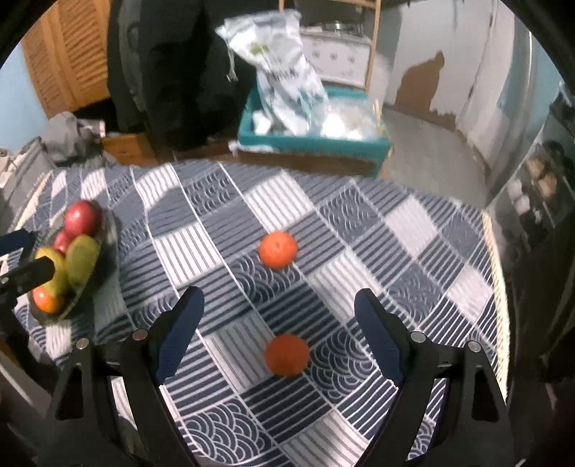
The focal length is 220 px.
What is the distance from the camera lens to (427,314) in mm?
229

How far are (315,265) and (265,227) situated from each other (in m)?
0.086

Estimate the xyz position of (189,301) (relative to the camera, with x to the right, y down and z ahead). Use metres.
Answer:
(-0.042, 0.033, 0.096)

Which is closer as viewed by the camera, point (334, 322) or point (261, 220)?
point (334, 322)

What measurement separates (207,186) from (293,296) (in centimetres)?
20.8

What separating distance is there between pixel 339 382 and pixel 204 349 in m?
0.156

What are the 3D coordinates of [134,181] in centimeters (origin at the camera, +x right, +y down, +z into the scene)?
(-25.7, -9.2, 33.2)

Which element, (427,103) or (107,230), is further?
(427,103)

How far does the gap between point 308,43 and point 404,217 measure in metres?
0.566

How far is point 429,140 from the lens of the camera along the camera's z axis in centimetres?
108.3

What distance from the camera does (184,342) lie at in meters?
0.084

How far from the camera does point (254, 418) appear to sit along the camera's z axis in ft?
0.549

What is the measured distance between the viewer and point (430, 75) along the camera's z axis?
933mm

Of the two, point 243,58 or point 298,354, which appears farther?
point 243,58

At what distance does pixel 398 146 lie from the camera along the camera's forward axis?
1.020 m

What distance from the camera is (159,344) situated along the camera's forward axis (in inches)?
2.60

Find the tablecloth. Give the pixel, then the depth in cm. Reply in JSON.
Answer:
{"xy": [359, 223], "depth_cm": 30.2}

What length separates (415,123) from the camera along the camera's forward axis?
3.878 ft
